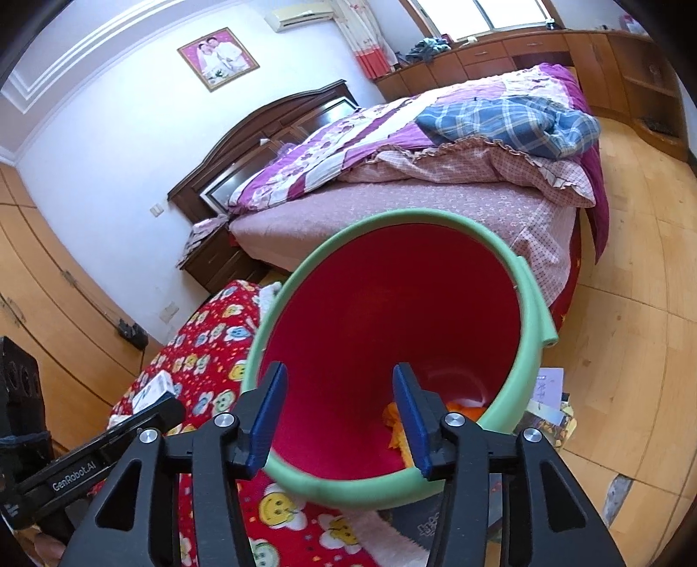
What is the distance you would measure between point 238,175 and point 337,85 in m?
1.526

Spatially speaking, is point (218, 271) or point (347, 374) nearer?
point (347, 374)

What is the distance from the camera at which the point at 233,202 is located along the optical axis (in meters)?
1.637

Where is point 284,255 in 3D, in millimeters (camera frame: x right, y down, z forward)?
(-263, -195, 1191)

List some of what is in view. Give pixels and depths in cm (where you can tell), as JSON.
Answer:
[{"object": "dark wooden headboard", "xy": [270, 131], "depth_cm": 198.7}, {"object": "red trash bin", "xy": [391, 314], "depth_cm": 31.3}, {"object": "wooden floor", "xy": [631, 349]}]

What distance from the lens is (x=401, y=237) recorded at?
0.251 m

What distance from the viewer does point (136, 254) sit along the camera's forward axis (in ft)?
5.341

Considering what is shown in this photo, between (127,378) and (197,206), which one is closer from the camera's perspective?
(127,378)

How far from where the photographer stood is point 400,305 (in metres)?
0.304

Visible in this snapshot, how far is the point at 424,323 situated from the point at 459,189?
1.002 feet

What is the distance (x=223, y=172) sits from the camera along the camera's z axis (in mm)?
1852

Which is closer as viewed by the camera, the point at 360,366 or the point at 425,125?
the point at 360,366

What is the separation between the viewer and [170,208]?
1714 mm

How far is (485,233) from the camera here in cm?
17.7

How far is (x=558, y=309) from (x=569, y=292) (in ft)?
0.298

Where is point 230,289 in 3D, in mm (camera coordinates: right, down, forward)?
(-210, -16, 474)

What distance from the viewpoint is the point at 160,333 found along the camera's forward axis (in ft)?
6.103

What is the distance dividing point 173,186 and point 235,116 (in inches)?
31.77
